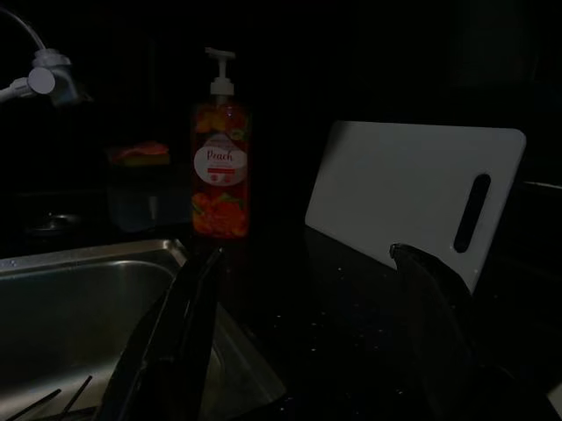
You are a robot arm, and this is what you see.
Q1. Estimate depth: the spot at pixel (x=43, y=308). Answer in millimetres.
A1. 505 millimetres.

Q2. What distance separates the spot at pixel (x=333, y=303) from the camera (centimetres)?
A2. 38.6 centimetres.

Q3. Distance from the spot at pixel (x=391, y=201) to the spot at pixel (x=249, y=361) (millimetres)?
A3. 298 millimetres.

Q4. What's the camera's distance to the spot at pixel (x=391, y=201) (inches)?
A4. 19.8 inches.

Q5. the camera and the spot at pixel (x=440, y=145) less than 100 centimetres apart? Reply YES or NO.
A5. YES.

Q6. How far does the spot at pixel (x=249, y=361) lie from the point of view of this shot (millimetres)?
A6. 322 millimetres.

